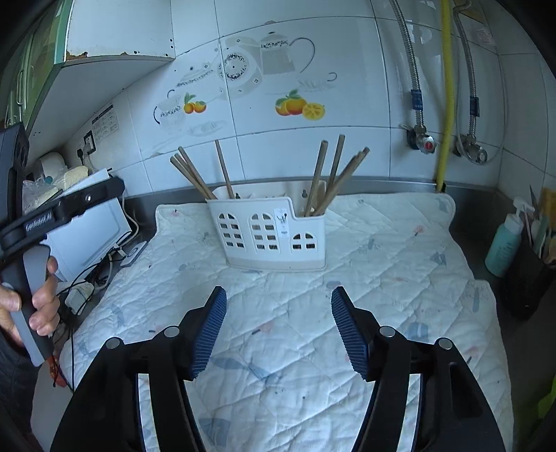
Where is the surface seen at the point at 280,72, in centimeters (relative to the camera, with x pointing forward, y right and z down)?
(33.8, 0.7, -32.8)

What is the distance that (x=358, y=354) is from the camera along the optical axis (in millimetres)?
74

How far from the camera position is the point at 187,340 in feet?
0.235

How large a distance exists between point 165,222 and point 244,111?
0.391 m

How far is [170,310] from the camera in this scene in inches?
12.89

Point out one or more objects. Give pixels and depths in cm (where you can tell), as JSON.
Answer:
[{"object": "white plastic utensil holder", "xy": [271, 233], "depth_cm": 34.2}, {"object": "teal bottle", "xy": [504, 240]}, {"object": "dark utensil pot", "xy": [528, 278]}, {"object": "quilted mat", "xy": [278, 313], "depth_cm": 30.4}, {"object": "white appliance", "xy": [90, 229]}]

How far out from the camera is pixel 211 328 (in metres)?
0.090

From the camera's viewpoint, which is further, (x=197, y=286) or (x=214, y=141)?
(x=214, y=141)

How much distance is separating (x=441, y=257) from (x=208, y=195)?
452 millimetres

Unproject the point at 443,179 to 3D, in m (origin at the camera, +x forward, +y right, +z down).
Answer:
(0.358, 0.372, -0.126)

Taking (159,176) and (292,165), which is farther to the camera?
(159,176)

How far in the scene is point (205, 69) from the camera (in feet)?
1.160

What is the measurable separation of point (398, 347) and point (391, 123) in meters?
0.428

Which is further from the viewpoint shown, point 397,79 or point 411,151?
point 411,151

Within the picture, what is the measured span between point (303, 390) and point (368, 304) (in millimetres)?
159

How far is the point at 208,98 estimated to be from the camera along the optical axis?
0.396 metres

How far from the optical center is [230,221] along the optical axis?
13.82 inches

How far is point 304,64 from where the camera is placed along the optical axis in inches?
12.50
